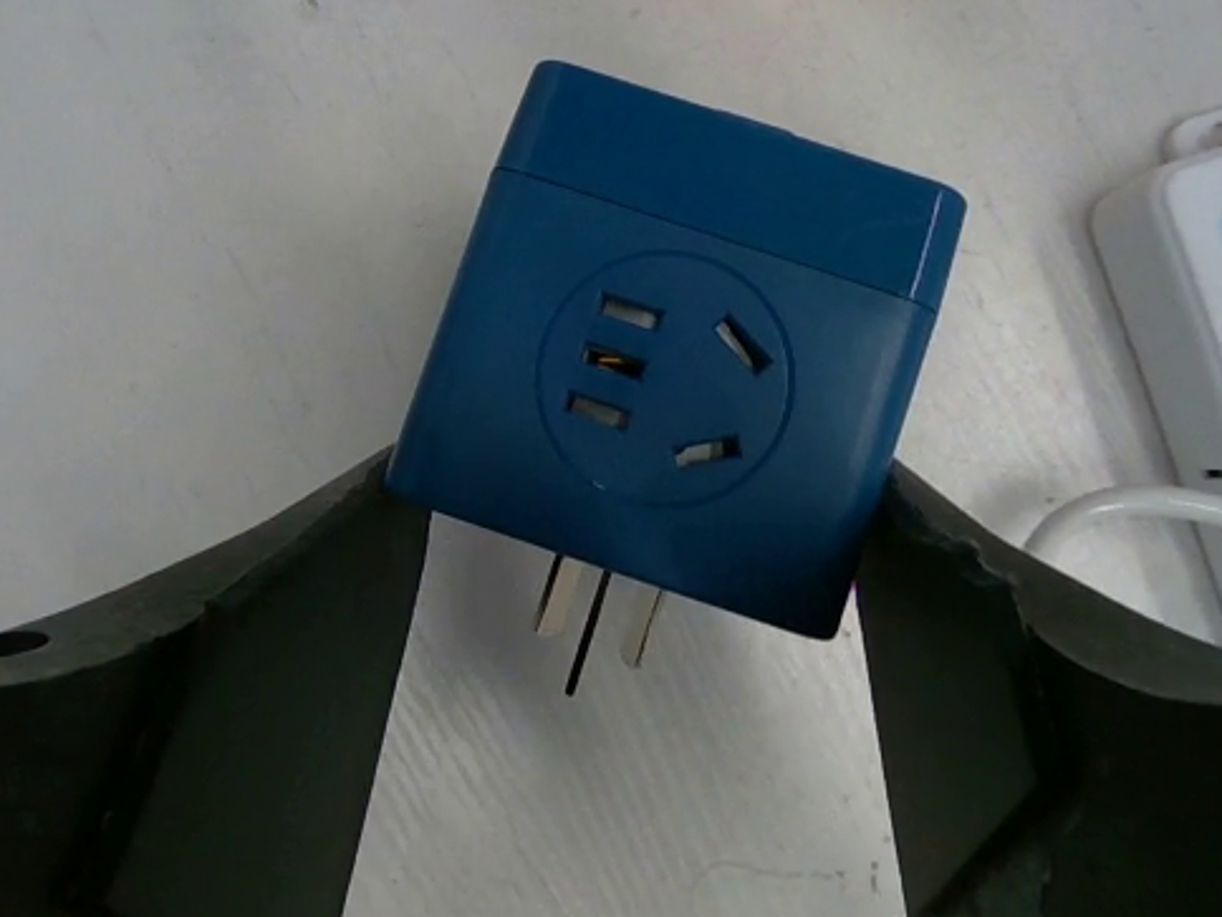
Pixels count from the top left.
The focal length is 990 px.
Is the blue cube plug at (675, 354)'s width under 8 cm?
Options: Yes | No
Yes
